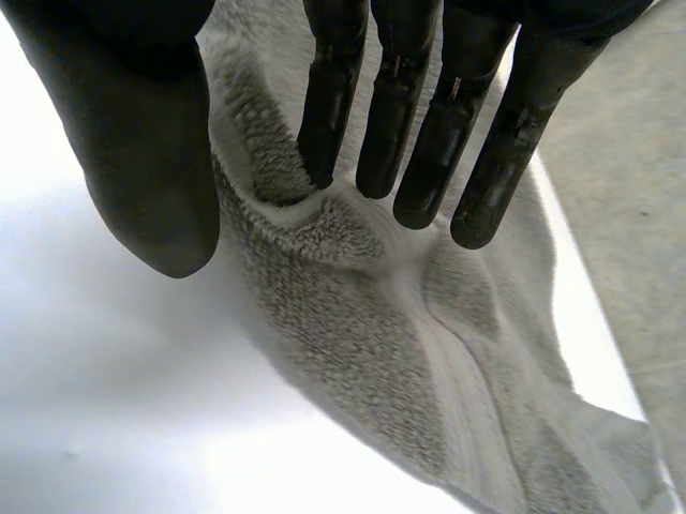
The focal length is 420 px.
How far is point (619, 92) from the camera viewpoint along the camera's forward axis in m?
0.711

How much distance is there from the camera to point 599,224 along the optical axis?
653mm

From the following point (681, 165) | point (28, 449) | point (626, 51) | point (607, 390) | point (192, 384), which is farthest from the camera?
point (626, 51)

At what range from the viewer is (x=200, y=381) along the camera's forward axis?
0.190 m

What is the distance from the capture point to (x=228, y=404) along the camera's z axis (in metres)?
0.193

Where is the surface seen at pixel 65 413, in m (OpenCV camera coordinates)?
(-0.105, 0.061, 0.160)

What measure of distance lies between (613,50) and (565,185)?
27.0 centimetres

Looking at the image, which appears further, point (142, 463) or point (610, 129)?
point (610, 129)

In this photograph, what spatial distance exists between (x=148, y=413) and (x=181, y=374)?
20 mm

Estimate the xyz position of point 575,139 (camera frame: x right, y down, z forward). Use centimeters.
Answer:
(41.6, -20.1, 74.0)

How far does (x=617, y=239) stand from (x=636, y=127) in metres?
0.192

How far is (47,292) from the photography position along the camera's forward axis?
0.563 feet

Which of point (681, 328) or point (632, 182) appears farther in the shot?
point (632, 182)

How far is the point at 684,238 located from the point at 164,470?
0.673m

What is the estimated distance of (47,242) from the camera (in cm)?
17.8

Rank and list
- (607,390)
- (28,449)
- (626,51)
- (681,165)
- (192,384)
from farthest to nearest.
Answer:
(626,51) > (681,165) > (607,390) > (192,384) > (28,449)

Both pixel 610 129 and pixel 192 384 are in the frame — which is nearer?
pixel 192 384

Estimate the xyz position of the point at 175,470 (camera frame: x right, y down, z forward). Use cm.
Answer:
(-6.7, 8.9, 17.2)

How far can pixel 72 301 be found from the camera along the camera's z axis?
0.175 meters

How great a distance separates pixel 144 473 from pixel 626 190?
72.8cm

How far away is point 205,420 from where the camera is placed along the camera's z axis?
185mm

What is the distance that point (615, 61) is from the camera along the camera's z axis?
738mm
